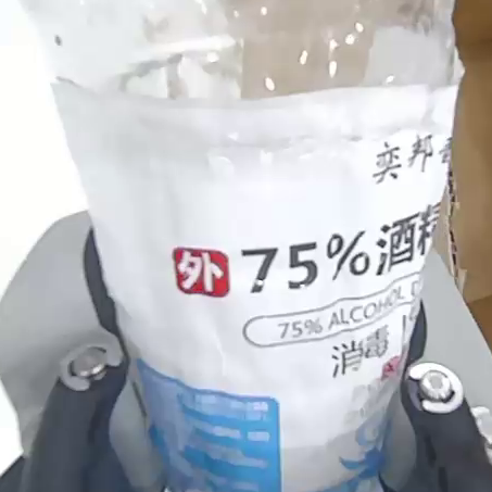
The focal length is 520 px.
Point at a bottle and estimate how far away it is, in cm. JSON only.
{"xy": [247, 137], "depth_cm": 6.2}
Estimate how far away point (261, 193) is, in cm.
6.5
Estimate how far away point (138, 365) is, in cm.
9.0
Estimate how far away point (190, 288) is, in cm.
7.3
